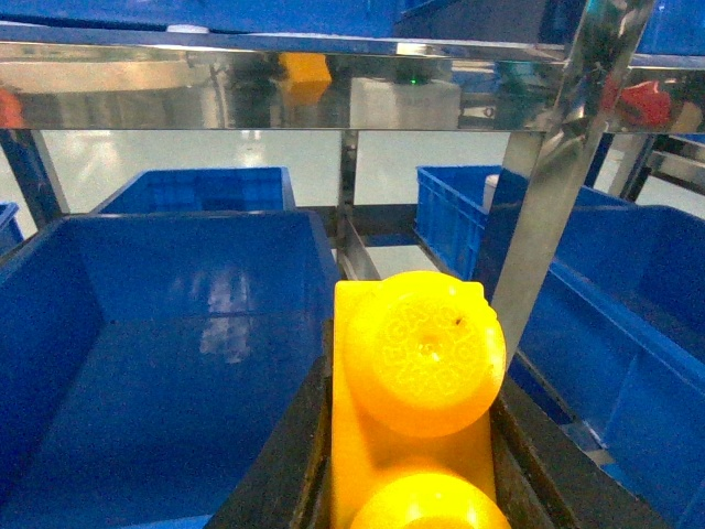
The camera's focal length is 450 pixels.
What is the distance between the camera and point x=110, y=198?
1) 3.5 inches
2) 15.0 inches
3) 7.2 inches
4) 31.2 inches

4

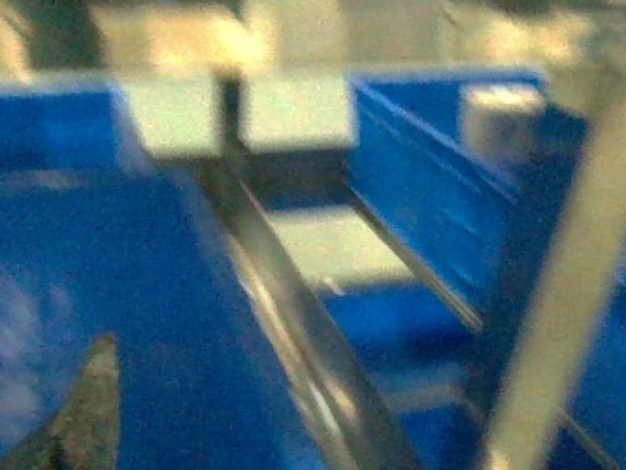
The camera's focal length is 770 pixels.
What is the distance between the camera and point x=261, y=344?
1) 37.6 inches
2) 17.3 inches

2

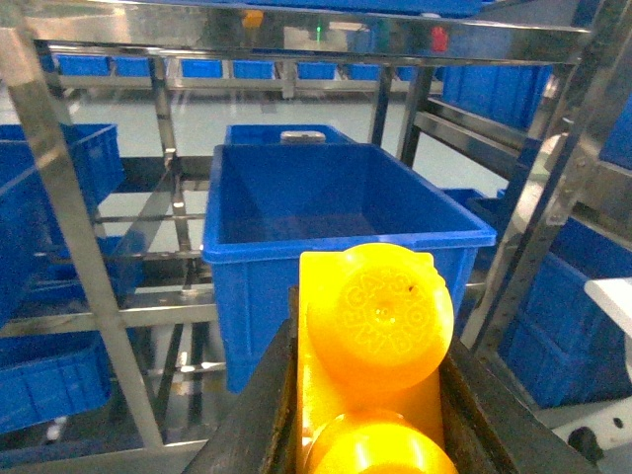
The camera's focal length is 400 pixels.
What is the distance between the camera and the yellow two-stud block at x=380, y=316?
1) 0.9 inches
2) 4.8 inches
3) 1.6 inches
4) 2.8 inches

4

